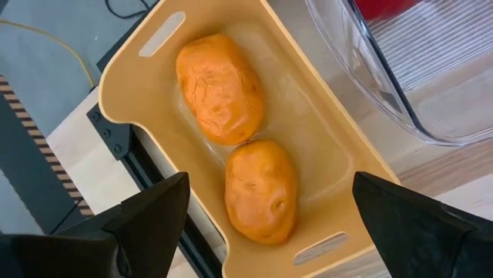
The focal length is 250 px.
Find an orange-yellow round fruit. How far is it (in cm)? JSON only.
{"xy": [260, 172], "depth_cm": 20.1}
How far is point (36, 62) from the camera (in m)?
1.420
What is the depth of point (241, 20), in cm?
21.0
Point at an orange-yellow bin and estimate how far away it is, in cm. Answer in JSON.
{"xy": [309, 123], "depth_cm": 22.6}
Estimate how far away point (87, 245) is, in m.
0.050
